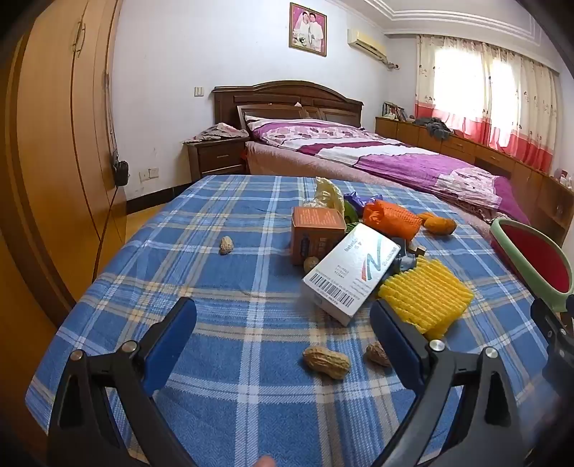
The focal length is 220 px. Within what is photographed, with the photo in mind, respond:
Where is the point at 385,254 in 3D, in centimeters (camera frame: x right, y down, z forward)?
(9.0, 1.5, 18.2)

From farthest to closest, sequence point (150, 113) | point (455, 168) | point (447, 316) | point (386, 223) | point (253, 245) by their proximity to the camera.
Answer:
point (150, 113), point (455, 168), point (253, 245), point (386, 223), point (447, 316)

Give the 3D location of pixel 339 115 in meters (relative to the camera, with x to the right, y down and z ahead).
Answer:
(0.703, -1.563, 2.467)

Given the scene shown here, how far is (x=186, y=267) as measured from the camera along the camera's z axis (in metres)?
0.215

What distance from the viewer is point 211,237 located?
26.5 cm

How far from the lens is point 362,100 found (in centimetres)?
269.0

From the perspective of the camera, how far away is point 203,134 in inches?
62.82

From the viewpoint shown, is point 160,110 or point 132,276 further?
point 160,110

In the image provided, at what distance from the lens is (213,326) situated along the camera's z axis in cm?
15.6

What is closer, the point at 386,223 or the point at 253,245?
the point at 386,223

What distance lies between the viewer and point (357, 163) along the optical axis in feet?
3.383

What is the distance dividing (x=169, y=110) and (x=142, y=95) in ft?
0.988

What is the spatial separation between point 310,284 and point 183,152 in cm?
196.4

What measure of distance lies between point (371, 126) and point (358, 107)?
1.753 ft

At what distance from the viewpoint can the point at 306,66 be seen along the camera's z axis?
6.459ft

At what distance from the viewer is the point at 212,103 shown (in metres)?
1.655

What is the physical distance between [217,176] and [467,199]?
0.864 meters
